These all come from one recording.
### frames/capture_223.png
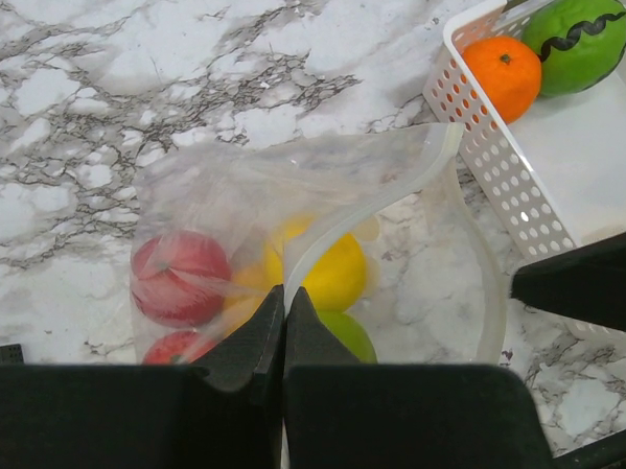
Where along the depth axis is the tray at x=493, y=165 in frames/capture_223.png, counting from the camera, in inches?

Roughly 13.6 inches.

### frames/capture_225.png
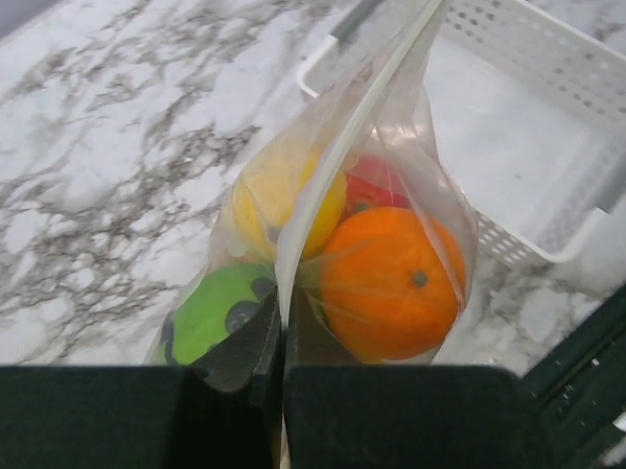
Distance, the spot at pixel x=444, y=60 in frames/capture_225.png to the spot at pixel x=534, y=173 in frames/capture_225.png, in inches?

It comes to 6.6 inches.

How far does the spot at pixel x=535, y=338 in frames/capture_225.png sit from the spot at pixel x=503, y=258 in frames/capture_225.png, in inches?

I get 3.3 inches.

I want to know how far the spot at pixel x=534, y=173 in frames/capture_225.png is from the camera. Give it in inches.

That's 17.2 inches.

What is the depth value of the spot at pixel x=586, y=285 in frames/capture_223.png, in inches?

It's 5.7 inches away.

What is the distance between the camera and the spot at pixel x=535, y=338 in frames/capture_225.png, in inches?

I'd estimate 15.5 inches.

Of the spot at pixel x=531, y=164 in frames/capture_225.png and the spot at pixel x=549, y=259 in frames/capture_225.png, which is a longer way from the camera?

The spot at pixel x=531, y=164 in frames/capture_225.png is the more distant one.

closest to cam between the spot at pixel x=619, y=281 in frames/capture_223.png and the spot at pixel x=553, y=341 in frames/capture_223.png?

The spot at pixel x=619, y=281 in frames/capture_223.png.

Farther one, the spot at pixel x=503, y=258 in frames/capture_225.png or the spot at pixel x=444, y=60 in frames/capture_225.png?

The spot at pixel x=444, y=60 in frames/capture_225.png is the farther one.

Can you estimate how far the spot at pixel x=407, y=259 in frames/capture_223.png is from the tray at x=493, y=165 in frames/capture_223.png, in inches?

About 4.2 inches, straight-line.

